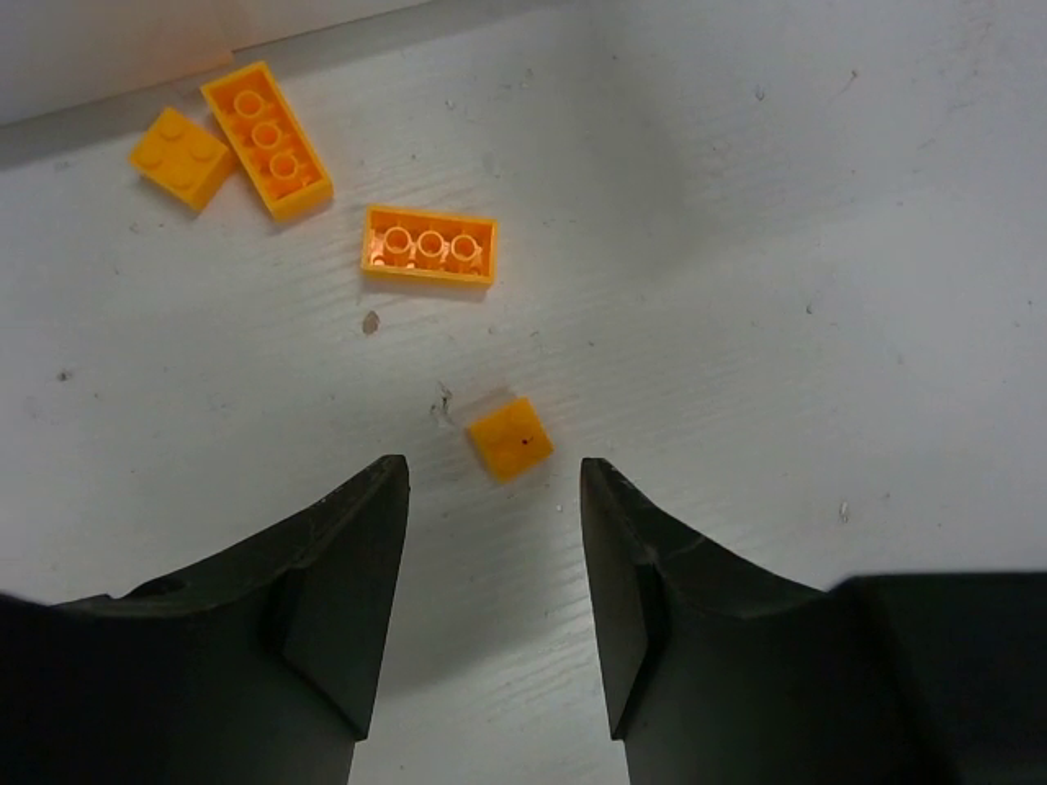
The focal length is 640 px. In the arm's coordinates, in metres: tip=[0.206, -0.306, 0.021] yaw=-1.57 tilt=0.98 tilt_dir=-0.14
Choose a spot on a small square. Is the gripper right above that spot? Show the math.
Small square: pixel (511, 440)
Going straight down, the gripper lands at: (495, 470)
Offset right in the picture ≈ 0.004 m
Offset up in the picture ≈ 0.007 m
Picture right, in the arm's axes = (cos(yaw), sin(yaw)) = (cos(-1.57), sin(-1.57)) = (0.001, -1.000)
Picture up, in the arm's axes = (-sin(yaw), cos(yaw)) = (1.000, 0.001)
Move = offset right × picture right + offset up × picture up = 0.004 × (0.001, -1.000) + 0.007 × (1.000, 0.001) = (0.007, -0.004) m
Target = tip + move = (0.206, -0.306) + (0.007, -0.004) = (0.213, -0.310) m
Length of the move = √(0.007² + (-0.004)²) = 0.008 m
Lined up (within 0.02 m)? 0.008 < 0.02, so yes
